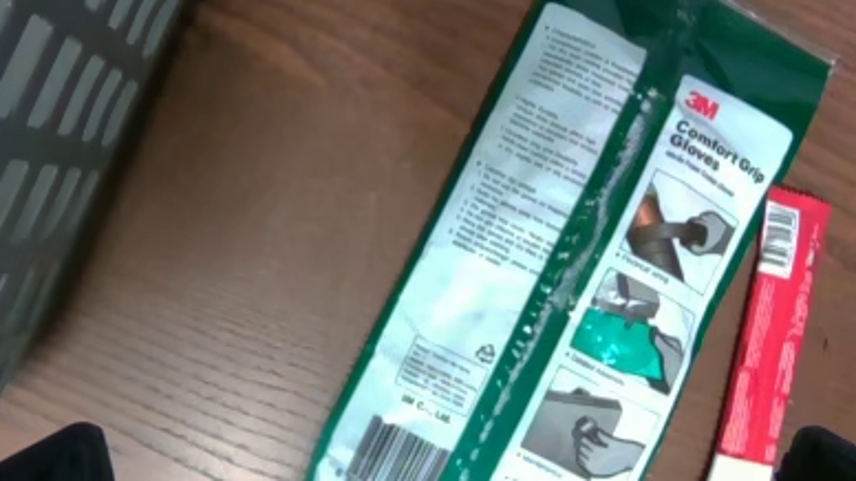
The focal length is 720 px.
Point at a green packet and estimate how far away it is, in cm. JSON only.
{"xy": [490, 435], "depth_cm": 30.5}
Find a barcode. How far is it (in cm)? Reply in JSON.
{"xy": [398, 464], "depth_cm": 30.2}
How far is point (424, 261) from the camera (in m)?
0.310
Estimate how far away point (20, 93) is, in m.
0.178
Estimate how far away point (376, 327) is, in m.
0.314
